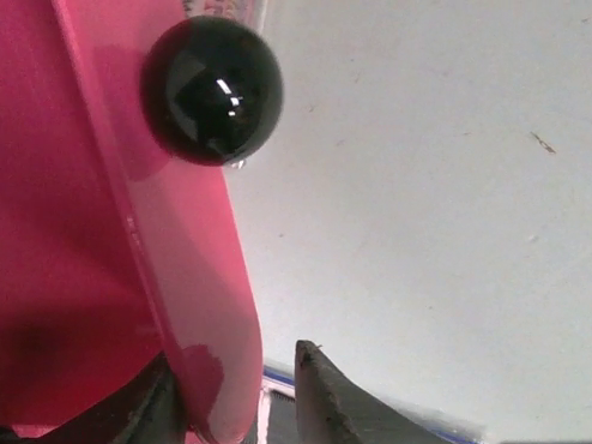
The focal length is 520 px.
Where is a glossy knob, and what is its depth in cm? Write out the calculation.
Location: (211, 71)
Endpoints: (142, 91), (282, 91)
Apparent span = 282 - 142 = 140 px
True span ≈ 2.9 cm
Distance = focal length × true span / apparent span = 520 × 2.9 / 140 = 10.8 cm
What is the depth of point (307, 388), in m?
0.119
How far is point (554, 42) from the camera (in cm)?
16.0
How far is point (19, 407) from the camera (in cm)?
16.2
